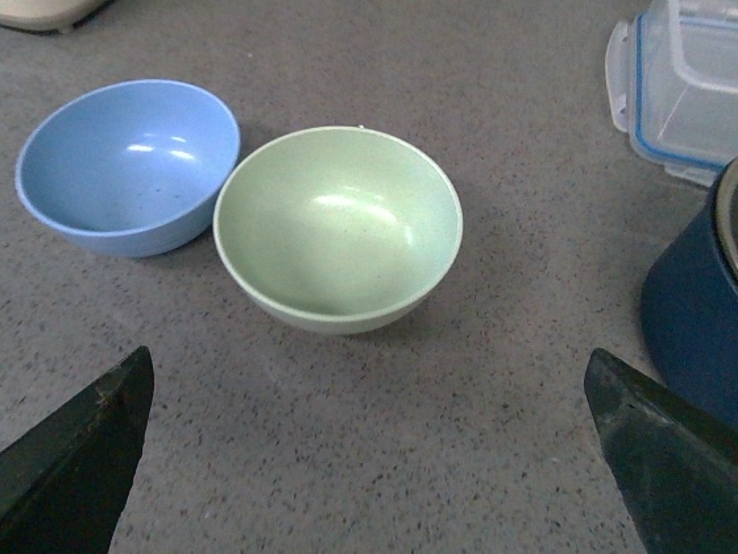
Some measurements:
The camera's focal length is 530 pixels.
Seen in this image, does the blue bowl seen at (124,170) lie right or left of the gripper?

left

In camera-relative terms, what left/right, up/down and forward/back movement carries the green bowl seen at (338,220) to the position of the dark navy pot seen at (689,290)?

right 170 millimetres, down 38 millimetres, back 88 millimetres

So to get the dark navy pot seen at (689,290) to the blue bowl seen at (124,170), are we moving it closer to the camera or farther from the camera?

farther

